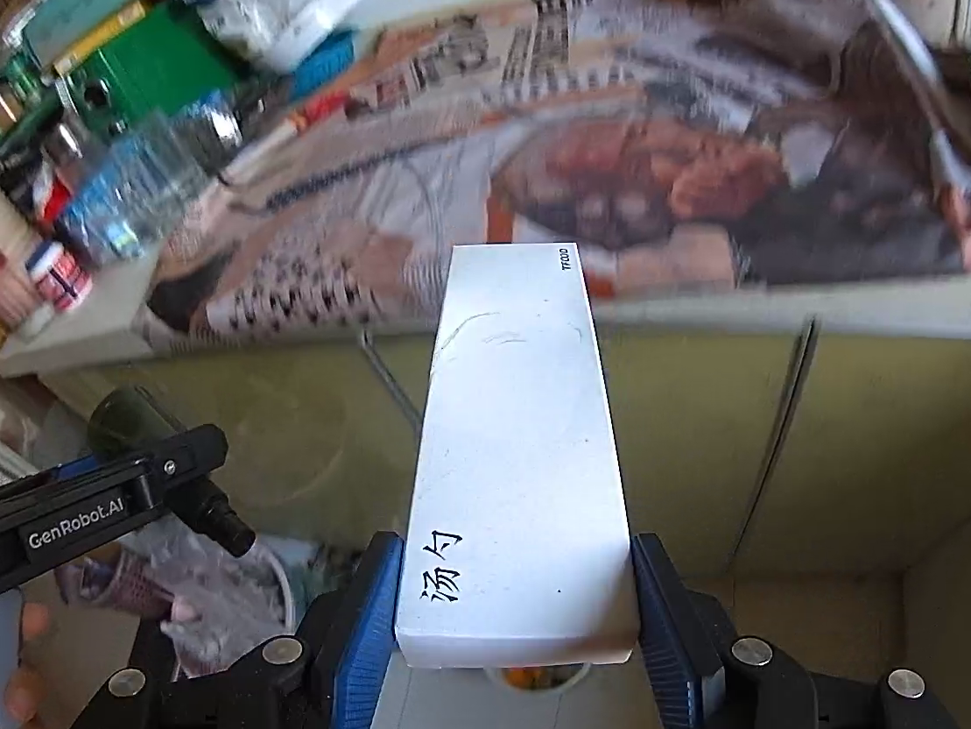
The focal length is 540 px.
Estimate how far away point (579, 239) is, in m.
0.28
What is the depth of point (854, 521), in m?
0.54
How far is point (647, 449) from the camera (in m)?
0.46
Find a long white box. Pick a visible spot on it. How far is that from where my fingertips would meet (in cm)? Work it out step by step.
Where the fingertips would meet: pixel (515, 562), depth ≈ 12.9 cm
Long white box: pixel (522, 467), depth ≈ 12.8 cm
Ahead = object depth − fingertip depth = 12.8 − 12.9 = -0.1 cm
Right of the fingertips ≈ 0.2 cm
Down from the fingertips ≈ -2.4 cm
Distance = √(ahead² + right² + down²) = √((-0.1)² + 0.2² + (-2.4)²) = 2.4 cm
